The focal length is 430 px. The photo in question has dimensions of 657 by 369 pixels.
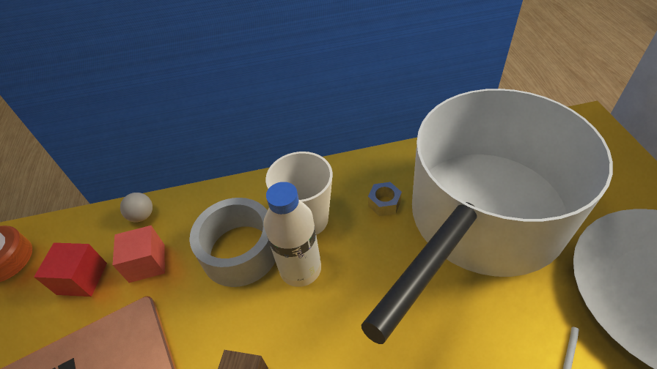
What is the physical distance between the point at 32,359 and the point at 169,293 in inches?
5.84

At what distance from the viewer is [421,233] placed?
0.533 metres

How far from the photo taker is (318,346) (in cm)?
45.8

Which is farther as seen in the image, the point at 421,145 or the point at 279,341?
the point at 421,145

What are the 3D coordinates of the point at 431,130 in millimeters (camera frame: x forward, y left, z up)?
(536, -129, 67)

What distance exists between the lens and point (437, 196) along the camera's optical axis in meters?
0.451

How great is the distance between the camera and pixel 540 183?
57.0 centimetres

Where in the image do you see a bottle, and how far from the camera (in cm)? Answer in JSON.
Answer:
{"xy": [292, 236], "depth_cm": 42.6}

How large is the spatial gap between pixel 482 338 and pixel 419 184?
0.581 feet

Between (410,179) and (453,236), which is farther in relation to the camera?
(410,179)

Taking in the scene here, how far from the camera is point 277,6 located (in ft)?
2.409

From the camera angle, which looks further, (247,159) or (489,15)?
(247,159)

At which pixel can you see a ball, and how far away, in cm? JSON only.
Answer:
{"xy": [136, 207], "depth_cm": 55.6}

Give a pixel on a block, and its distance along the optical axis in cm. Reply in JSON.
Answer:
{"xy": [138, 254], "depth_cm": 49.8}

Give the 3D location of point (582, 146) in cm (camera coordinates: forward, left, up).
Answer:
(49.6, -29.4, 4.4)

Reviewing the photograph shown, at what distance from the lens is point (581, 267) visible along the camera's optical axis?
47.3 centimetres

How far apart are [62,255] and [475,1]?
31.01 inches

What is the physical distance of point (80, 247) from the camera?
0.507 metres

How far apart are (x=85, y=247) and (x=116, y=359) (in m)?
0.140

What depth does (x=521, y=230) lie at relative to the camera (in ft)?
1.365
